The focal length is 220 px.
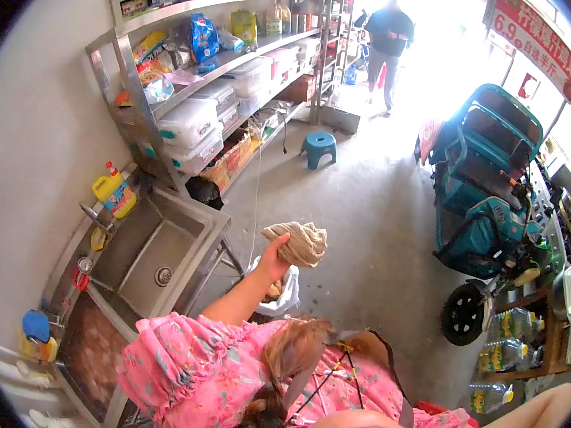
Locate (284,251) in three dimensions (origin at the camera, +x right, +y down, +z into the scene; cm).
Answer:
(-0.2, 8.3, 48.5)

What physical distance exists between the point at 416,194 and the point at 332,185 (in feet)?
2.434

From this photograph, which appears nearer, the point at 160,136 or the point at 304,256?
the point at 304,256

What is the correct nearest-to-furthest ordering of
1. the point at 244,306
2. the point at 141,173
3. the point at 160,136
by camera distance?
the point at 244,306
the point at 160,136
the point at 141,173

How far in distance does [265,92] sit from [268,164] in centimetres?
85.7

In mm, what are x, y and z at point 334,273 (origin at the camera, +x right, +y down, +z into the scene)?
(334, 406, 1447)

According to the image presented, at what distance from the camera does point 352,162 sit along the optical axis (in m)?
1.984

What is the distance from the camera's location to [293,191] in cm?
183.1

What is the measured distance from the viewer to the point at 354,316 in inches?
49.73

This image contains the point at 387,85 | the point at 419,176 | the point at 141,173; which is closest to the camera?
the point at 141,173

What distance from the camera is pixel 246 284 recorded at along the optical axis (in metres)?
0.436

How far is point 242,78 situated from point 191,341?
1004mm

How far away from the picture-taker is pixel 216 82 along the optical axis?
0.810 metres

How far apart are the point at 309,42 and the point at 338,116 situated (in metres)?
0.937

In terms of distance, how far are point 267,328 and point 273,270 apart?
8.14 inches

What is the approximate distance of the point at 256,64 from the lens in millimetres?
893

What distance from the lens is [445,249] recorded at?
47.23 inches

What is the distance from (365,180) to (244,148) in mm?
1109

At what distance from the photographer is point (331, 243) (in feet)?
5.149

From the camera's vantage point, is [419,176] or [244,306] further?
[419,176]

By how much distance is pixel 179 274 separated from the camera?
66.1 centimetres

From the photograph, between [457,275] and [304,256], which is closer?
[304,256]

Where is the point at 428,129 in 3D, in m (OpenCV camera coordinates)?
(1.251, -0.757, 1.550)
